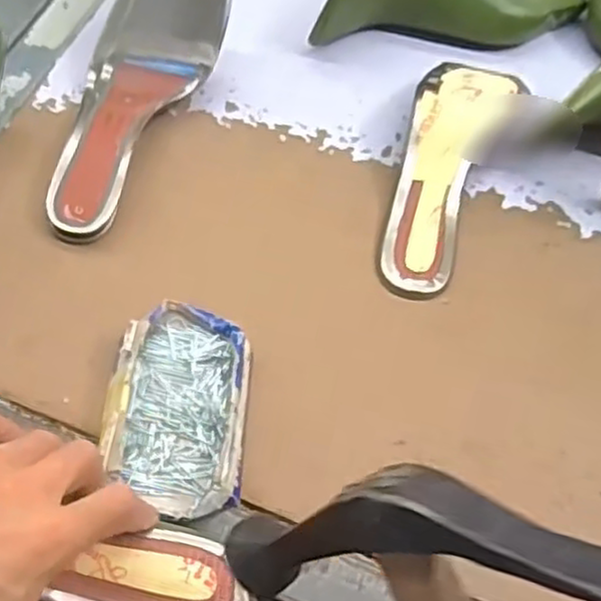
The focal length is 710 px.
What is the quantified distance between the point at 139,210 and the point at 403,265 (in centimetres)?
18.4

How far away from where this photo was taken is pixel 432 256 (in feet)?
1.685

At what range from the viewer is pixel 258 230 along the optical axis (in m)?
0.504

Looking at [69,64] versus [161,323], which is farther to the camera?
[69,64]

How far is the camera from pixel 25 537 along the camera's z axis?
0.250 meters

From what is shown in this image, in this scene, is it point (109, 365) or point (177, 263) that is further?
point (177, 263)

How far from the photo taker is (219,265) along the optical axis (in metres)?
0.480

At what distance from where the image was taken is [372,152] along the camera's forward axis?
1.876ft

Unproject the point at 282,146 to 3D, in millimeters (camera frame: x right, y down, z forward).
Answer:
(-19, -114, 562)

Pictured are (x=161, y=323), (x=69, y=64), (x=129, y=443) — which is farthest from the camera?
(x=69, y=64)

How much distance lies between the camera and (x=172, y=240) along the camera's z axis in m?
0.490

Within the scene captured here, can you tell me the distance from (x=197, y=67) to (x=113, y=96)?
67 millimetres

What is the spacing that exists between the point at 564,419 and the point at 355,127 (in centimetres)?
26.2

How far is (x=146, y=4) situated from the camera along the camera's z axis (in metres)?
0.549

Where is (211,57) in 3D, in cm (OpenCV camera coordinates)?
(-7.2, -18.3, 55.8)

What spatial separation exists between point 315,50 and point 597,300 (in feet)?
0.962

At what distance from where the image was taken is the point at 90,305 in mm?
451

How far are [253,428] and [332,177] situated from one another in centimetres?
21.4

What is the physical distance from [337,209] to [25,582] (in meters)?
0.352

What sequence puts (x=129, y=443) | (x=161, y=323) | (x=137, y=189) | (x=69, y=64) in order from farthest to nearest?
(x=69, y=64)
(x=137, y=189)
(x=161, y=323)
(x=129, y=443)

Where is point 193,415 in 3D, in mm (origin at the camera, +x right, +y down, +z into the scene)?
(-65, 69, 417)

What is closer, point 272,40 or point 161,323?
point 161,323

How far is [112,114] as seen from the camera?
20.80 inches
